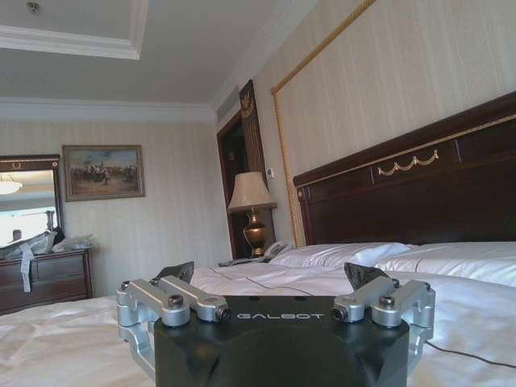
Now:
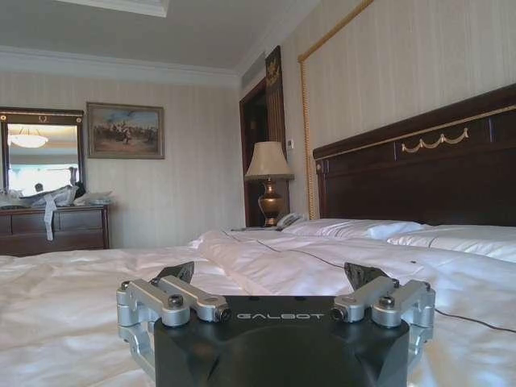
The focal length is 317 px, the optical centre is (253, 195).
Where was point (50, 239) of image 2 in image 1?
[27, 290]
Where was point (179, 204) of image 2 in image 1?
[163, 241]
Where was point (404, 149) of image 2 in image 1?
[380, 172]
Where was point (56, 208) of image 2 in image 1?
[33, 257]
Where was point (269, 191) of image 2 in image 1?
[253, 221]
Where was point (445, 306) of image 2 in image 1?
[440, 340]
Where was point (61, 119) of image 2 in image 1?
[36, 165]
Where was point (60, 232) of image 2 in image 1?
[38, 282]
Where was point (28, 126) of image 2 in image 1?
[1, 173]
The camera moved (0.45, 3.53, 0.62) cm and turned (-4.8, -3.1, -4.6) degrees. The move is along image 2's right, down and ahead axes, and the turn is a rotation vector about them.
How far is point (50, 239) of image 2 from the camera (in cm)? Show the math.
Same point in image 1: (27, 290)
Lens distortion: small
Corrected for the turn = (27, 290) rotated by (4.8, 3.1, 4.6) degrees = (50, 242)
Disparity in y = 242 - 239 = 3 px, too small to triangulate
Depth ≈ 279.9 cm
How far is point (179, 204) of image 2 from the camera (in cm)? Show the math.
Same point in image 1: (163, 241)
Lens distortion: small
Corrected for the turn = (163, 241) rotated by (4.8, 3.1, 4.6) degrees = (180, 207)
Disparity in y = 207 - 204 = 3 px, too small to triangulate
Depth ≈ 375.4 cm
